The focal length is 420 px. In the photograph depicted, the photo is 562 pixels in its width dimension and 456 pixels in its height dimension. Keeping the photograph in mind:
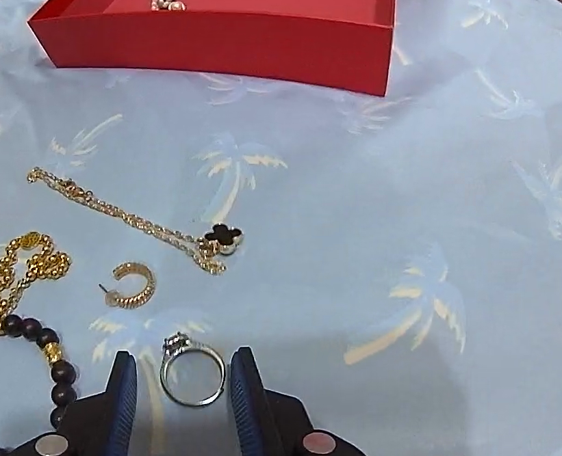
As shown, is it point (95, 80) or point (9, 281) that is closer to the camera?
point (9, 281)

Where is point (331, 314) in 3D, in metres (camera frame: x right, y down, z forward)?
(0.018, 0.029, 0.141)

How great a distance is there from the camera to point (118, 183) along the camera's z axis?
0.183 m

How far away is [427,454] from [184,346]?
8.5cm

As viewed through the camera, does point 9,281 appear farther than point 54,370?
Yes

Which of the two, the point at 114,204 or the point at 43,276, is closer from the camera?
the point at 43,276

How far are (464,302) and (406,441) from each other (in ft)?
0.184

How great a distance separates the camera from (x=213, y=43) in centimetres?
22.9

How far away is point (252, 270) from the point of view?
0.499 ft

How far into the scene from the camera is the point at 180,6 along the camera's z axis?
0.295m

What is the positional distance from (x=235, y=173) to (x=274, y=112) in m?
0.053

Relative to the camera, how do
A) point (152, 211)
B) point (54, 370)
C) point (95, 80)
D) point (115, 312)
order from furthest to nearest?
point (95, 80), point (152, 211), point (115, 312), point (54, 370)

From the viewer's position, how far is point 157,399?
0.386ft

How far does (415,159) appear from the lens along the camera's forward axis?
19.4cm

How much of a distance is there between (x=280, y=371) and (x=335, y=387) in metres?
0.018

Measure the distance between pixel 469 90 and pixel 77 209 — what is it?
230mm

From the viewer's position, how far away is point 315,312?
14.1 cm

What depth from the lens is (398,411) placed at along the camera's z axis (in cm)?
11.8

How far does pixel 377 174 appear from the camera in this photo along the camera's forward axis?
18.7 centimetres

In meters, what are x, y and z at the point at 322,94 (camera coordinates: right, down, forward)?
(0.026, -0.075, 0.232)

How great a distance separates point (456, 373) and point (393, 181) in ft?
0.291

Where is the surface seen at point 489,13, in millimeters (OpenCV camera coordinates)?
(169, -163, 267)

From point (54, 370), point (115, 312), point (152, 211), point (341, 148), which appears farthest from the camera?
point (341, 148)
